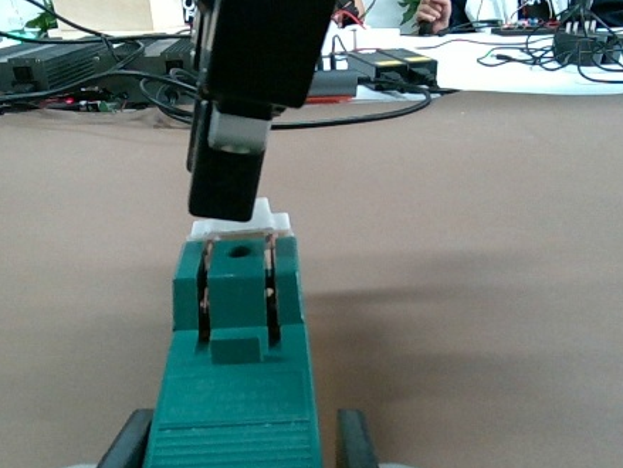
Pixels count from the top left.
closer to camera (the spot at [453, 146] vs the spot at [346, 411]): spot at [346, 411]
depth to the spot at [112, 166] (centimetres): 43.3
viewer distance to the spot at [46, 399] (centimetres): 19.4
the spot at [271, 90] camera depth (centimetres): 14.6
